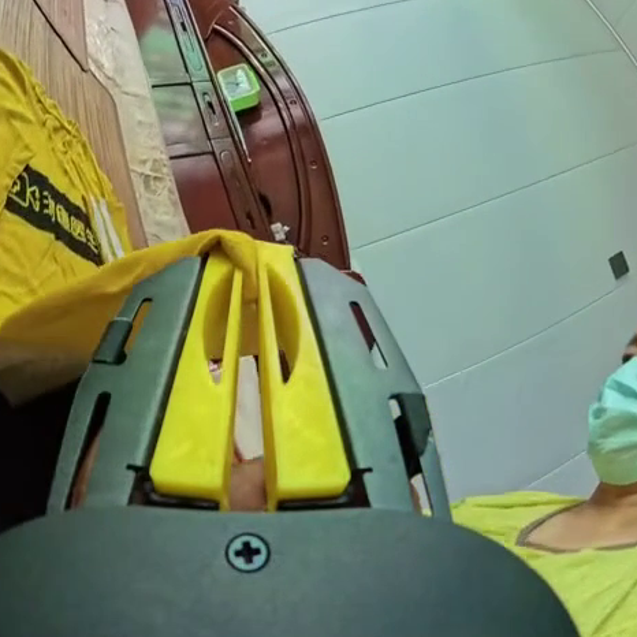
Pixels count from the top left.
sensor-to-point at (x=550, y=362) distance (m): 1.37
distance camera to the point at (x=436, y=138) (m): 1.41
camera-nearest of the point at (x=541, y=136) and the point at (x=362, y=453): point at (x=362, y=453)
